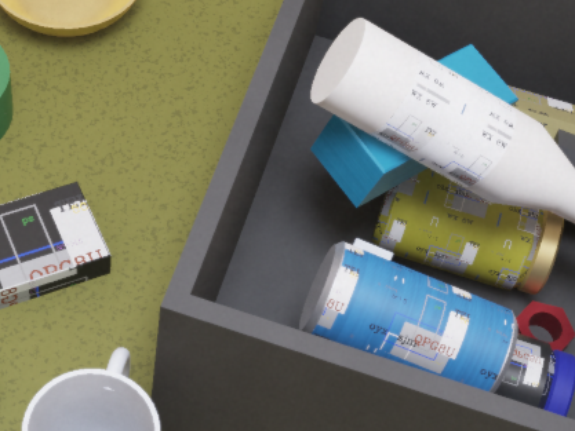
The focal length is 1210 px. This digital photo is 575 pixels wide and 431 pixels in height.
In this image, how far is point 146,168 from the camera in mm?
941

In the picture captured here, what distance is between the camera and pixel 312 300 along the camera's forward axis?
2.494ft

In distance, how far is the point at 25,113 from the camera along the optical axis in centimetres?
95.5

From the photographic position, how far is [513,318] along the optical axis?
0.758 m

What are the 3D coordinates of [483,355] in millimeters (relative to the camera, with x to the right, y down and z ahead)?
(117, 85, 740)

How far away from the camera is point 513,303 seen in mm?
915

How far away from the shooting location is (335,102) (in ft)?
2.452

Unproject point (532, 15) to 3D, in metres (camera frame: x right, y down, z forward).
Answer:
(0.189, -0.154, 0.957)

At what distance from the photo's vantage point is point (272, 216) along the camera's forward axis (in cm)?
92.9

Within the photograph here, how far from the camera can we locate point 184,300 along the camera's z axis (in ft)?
2.252

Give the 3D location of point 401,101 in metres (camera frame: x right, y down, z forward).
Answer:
(0.069, -0.070, 0.745)

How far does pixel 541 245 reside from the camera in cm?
87.1
